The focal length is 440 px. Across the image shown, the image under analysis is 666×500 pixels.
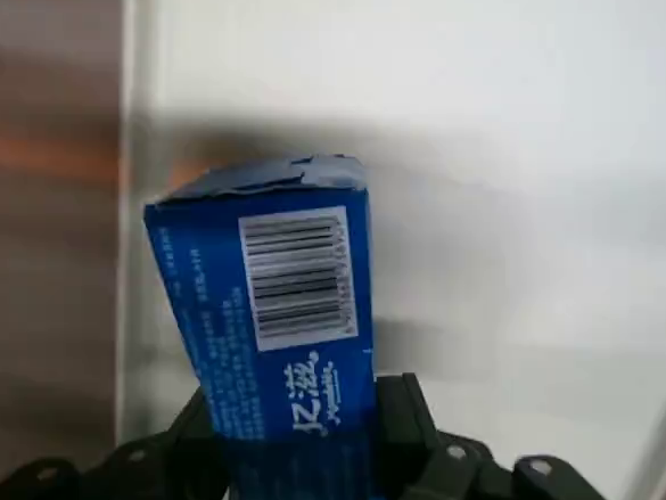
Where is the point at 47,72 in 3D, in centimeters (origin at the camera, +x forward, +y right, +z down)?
(18.8, -12.1, -7.5)

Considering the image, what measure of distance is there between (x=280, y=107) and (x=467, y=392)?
15.9 centimetres

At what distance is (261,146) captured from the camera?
18.8cm

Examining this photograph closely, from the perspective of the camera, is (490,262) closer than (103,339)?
Yes

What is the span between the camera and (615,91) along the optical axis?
0.17 m

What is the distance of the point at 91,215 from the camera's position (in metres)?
0.20

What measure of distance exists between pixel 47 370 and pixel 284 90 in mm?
190

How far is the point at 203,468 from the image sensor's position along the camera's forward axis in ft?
0.37

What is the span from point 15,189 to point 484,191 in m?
0.21

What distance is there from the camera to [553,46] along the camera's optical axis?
0.552 feet

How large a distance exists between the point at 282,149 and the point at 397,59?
59 mm

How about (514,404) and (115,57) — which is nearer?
(115,57)

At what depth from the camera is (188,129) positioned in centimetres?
18.9

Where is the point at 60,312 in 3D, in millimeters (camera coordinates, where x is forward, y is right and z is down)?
(221, -136, 31)

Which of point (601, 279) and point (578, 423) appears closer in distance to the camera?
point (601, 279)

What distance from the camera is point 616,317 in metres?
0.20

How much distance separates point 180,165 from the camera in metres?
0.19

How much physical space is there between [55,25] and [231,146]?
8.5 cm

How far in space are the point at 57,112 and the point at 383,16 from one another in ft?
0.47

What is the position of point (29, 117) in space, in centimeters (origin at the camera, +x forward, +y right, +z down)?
(19.4, -13.3, -5.8)

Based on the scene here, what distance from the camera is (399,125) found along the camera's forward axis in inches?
7.15
